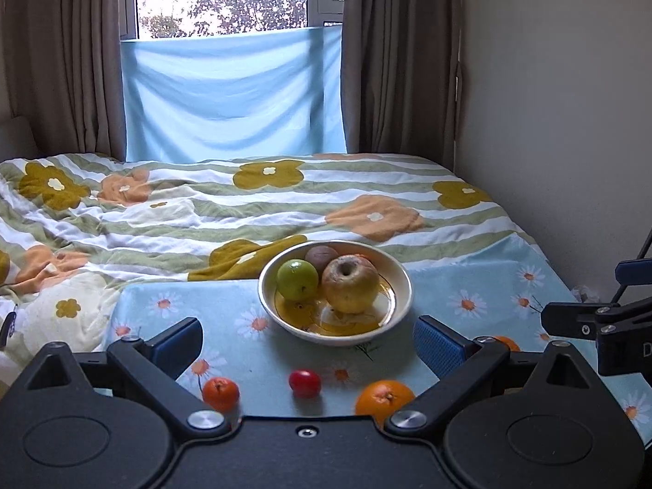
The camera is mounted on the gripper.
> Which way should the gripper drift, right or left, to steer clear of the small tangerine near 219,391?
Right
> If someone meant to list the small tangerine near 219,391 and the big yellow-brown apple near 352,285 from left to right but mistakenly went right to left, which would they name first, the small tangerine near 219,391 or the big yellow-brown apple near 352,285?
The big yellow-brown apple
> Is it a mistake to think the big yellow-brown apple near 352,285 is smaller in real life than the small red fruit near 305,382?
Yes
